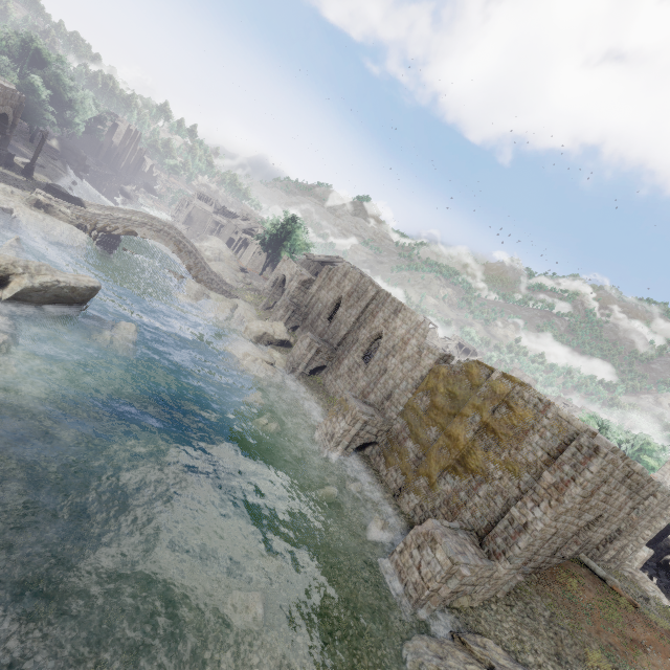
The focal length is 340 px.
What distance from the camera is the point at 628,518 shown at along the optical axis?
62.3ft

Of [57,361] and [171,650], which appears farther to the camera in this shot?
[57,361]

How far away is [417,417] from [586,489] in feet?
29.1

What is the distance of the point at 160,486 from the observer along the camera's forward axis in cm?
1335

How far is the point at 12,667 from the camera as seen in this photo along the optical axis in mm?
6891

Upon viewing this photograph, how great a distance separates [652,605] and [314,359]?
85.4 feet

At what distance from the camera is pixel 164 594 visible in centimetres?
983

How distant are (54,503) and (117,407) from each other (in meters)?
5.90

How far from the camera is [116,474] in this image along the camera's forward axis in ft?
41.8

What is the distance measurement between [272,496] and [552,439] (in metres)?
13.2

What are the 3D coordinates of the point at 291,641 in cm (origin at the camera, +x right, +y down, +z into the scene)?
(-135, 948, 1038)

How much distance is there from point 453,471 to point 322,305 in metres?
22.2

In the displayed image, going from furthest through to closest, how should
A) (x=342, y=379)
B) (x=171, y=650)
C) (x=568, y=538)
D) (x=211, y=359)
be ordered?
(x=342, y=379)
(x=211, y=359)
(x=568, y=538)
(x=171, y=650)

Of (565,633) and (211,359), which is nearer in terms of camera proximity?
(565,633)

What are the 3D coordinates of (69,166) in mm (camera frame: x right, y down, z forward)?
(-44759, -28338, 56500)

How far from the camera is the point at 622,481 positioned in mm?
15938

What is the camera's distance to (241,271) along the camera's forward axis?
5722cm

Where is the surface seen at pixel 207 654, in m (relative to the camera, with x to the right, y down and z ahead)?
(-3.42, 8.59, 9.00)

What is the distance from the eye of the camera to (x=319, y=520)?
15883 mm

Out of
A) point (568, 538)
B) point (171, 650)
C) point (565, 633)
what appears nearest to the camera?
point (171, 650)

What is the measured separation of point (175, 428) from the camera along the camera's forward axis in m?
16.8

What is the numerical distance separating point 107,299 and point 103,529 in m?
19.6

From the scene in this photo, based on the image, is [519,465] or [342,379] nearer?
[519,465]
